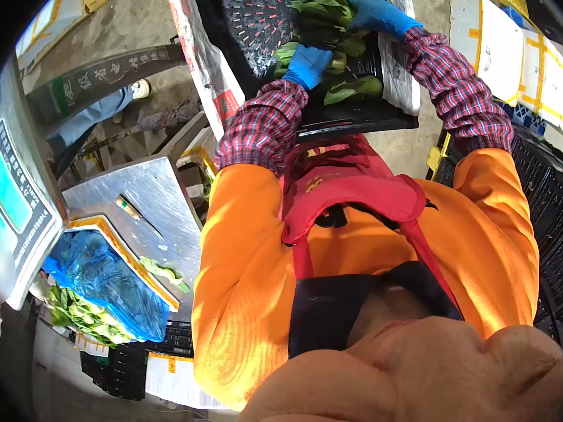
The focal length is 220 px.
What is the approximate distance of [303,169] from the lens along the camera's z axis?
48.8 centimetres

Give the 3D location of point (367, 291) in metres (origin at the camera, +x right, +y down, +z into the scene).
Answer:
(0.070, 0.066, 0.159)

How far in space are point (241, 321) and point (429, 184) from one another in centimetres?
28.3

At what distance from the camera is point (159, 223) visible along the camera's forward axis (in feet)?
1.793

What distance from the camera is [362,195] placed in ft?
0.839

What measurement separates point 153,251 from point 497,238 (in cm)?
83.7

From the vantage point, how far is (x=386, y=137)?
1.203 meters

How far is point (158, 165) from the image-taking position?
1.381 ft

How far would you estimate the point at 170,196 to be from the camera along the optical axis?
0.483m

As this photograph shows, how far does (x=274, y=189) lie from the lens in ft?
0.855

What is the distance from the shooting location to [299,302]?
0.163 m

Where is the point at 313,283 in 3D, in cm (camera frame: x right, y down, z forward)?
(2.6, 5.9, 16.8)

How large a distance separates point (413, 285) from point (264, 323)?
129 mm

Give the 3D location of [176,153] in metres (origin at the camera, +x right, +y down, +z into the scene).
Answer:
(-0.246, -0.134, 0.450)

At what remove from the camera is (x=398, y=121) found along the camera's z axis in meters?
0.357
